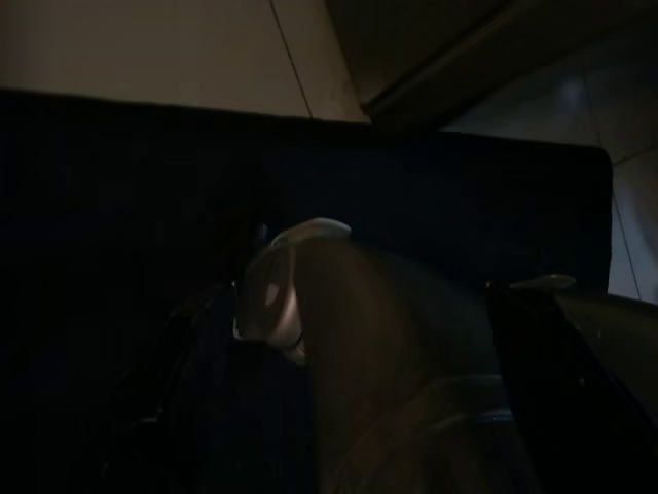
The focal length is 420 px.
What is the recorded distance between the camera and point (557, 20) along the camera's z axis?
1.062ft

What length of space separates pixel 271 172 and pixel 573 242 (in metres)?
0.628

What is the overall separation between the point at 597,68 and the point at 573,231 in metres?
0.352

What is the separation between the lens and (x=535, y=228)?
824 millimetres

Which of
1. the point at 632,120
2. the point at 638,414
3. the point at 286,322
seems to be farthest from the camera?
the point at 632,120

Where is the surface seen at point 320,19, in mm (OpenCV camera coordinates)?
(-20, -347, 635)

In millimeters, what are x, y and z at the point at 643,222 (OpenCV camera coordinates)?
(690, -52, 923)

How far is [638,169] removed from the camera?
921 mm

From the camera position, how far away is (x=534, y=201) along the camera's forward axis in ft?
2.688

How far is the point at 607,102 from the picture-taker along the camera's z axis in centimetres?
88.7

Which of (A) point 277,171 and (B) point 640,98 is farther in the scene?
(B) point 640,98

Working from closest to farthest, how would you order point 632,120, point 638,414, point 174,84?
point 638,414
point 174,84
point 632,120

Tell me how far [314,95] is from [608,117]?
66.6 centimetres

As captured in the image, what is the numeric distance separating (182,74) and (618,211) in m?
0.904

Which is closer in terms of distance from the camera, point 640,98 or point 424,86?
point 424,86

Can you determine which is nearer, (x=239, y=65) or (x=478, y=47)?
(x=478, y=47)

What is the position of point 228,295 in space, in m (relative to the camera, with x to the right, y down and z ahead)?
(-0.026, 0.012, 0.103)

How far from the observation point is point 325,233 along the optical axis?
0.307 m

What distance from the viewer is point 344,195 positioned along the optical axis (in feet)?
2.124

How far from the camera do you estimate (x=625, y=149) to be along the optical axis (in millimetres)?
902

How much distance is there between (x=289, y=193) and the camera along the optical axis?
61.5cm

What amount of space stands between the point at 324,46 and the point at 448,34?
0.914 feet

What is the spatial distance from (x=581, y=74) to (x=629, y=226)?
1.130 ft
